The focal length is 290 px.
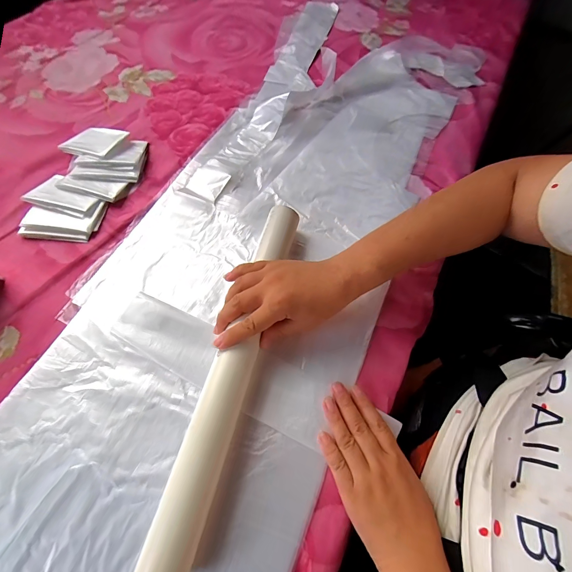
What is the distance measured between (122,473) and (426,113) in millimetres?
644

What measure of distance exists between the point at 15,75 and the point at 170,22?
30.5 centimetres

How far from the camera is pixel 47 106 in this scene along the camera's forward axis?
46.8 centimetres

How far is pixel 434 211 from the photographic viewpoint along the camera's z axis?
29.0 cm

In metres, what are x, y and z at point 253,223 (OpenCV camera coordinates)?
(-0.043, -0.081, 0.379)

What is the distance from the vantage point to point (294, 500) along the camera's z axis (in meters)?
0.256

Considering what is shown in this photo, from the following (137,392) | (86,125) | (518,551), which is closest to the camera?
(518,551)

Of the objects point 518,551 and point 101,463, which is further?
point 101,463

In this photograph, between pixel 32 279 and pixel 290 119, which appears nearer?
pixel 32 279

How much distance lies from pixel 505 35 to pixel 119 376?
97.5cm

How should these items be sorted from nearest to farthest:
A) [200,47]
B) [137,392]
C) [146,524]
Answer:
1. [146,524]
2. [137,392]
3. [200,47]

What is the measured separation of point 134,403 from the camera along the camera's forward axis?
0.927 feet

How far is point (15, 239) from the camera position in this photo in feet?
1.189

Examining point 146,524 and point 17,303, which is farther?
point 17,303

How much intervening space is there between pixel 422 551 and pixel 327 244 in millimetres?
304

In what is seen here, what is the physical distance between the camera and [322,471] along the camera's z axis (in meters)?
0.264

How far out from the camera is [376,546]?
23.4 centimetres

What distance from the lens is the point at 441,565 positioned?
22.5 cm

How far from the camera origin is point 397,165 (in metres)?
0.437

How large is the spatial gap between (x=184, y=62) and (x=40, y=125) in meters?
0.269

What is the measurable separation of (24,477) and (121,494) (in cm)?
8.7

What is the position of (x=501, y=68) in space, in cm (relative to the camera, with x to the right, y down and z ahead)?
(42.6, -42.9, 57.1)

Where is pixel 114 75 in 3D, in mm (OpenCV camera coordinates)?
(-306, -378, 518)
